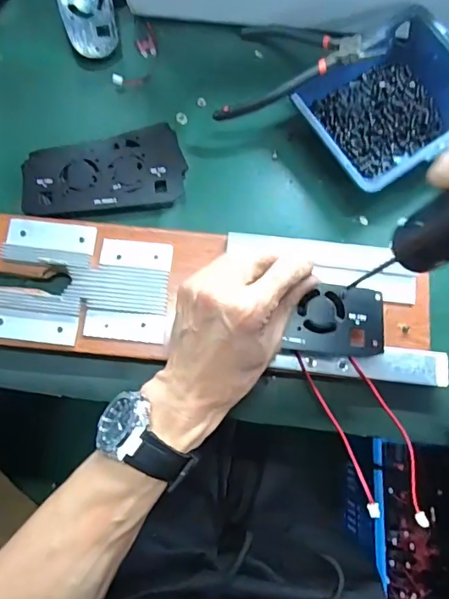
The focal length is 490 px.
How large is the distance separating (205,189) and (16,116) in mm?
199

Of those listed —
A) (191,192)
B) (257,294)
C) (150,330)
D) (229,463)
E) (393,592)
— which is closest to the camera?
(257,294)

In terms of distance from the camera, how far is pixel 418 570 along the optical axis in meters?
1.029

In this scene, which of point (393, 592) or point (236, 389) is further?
point (393, 592)

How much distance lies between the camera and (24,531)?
1.102 feet

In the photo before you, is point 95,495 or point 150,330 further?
point 150,330

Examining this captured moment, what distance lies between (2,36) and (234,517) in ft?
1.827

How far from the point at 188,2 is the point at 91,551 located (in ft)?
1.494

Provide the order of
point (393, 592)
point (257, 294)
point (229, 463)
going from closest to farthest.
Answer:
point (257, 294)
point (229, 463)
point (393, 592)

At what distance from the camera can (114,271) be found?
0.411m

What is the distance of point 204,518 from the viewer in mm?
489

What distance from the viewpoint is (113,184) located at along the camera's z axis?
440mm

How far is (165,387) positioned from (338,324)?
14.3 centimetres

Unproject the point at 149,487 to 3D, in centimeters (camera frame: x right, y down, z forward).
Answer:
(-5.1, 12.9, 33.6)

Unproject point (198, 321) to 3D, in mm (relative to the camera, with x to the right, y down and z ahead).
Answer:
(-17, 15, 329)

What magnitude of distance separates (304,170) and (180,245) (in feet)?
0.460

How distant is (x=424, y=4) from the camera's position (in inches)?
16.76

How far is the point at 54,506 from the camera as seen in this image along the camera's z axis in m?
0.337

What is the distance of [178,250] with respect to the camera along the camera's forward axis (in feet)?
1.370

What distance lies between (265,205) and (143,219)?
114 millimetres

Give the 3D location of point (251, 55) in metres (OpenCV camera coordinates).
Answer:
(0.026, -0.242, 0.487)

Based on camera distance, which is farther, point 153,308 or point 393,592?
point 393,592

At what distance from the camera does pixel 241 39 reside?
48.9cm
